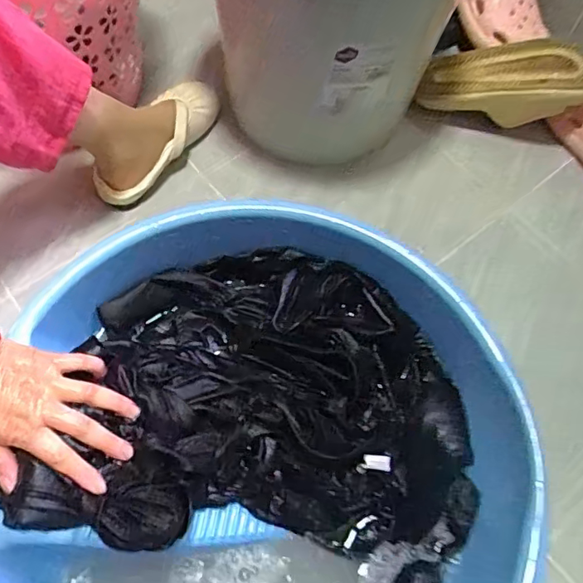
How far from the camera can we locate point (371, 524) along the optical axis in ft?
1.72

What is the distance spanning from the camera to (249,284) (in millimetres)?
590

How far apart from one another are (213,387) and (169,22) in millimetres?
859

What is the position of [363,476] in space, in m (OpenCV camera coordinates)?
(0.069, 0.180, 0.527)

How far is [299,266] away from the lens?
0.59 m

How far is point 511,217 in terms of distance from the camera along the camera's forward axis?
2.541 feet

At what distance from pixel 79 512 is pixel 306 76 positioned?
530 millimetres

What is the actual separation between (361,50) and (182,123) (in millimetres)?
295

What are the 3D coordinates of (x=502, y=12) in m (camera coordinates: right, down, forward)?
(0.331, -0.440, 0.870)

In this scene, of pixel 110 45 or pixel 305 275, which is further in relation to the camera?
pixel 110 45

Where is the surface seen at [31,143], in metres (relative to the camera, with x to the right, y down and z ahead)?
(-0.271, -0.155, 0.540)

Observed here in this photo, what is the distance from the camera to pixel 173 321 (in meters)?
0.58

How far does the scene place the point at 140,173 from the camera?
0.71 m

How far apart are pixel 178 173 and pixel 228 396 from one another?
426 millimetres

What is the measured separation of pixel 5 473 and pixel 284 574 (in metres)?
0.27

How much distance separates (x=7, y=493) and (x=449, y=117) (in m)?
0.78

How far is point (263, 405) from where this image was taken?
51.3cm

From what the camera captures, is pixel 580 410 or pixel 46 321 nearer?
pixel 46 321

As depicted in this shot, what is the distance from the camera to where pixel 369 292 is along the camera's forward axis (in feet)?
1.89

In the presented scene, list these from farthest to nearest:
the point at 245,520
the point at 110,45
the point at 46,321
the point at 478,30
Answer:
the point at 478,30 > the point at 110,45 > the point at 46,321 > the point at 245,520

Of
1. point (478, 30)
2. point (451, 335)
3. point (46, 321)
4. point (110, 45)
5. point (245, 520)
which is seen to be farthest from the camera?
point (478, 30)

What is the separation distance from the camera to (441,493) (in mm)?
528

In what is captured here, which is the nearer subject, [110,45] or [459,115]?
[110,45]
